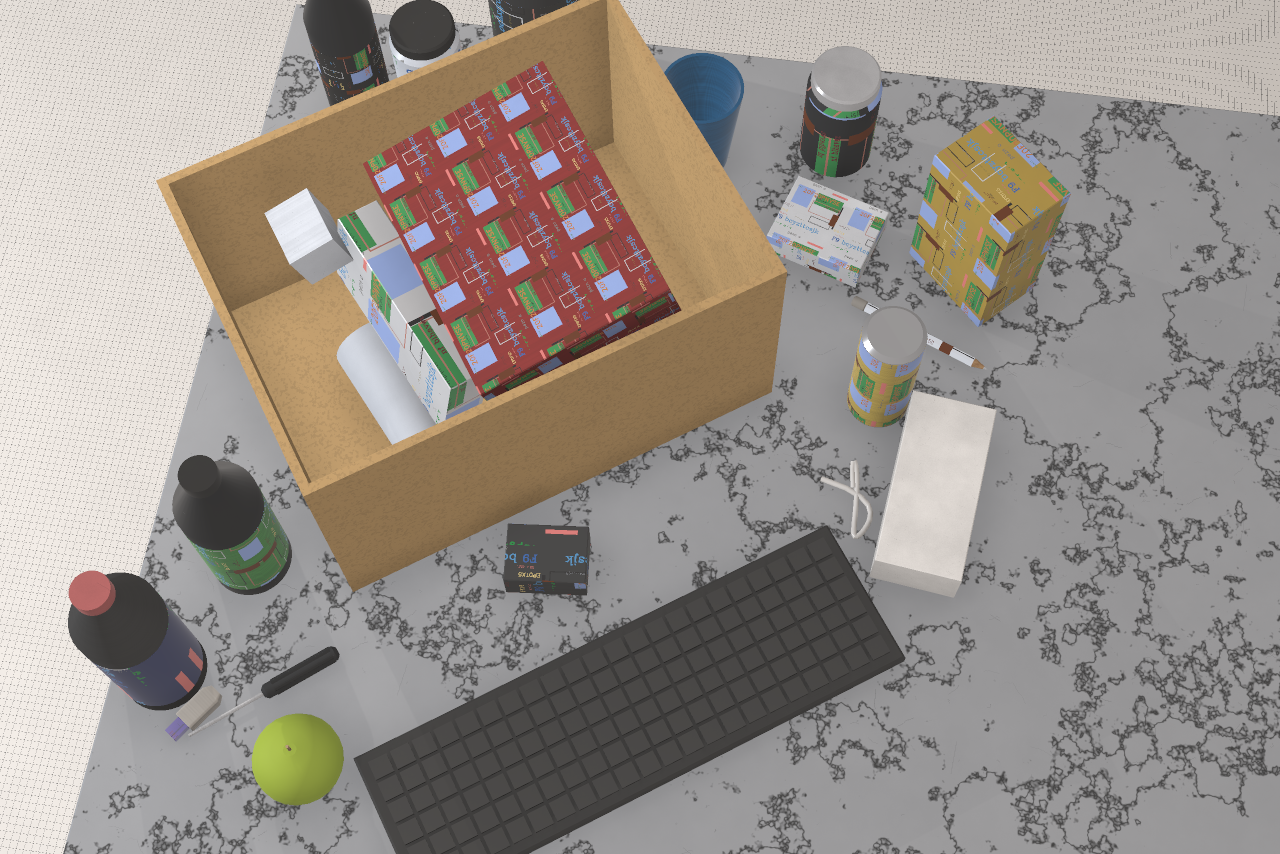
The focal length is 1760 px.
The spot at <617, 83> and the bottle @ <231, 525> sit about 1.7 feet from each other.
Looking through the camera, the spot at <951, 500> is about 4.8 feet away.
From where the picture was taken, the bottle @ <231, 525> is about 4.4 feet away.
